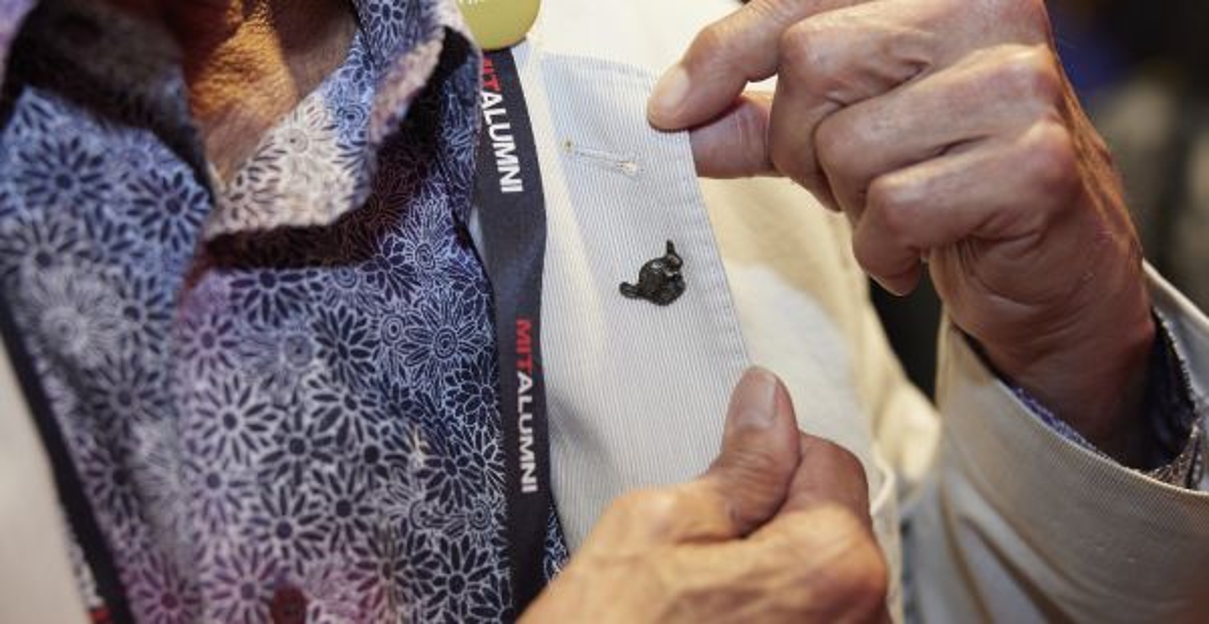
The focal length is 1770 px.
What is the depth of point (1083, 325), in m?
0.652
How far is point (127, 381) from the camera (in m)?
0.555
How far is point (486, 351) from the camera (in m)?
0.625
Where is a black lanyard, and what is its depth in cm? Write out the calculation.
Location: (516, 313)
Opposite edges: (504, 51), (528, 602)
Size in the image = √((528 - 504)² + (602 - 51)²) = 552 px
Real size ≈ 19.0 cm
Distance = focal length · real size / size in the image = 1770 · 19.0 / 552 = 60.9 cm
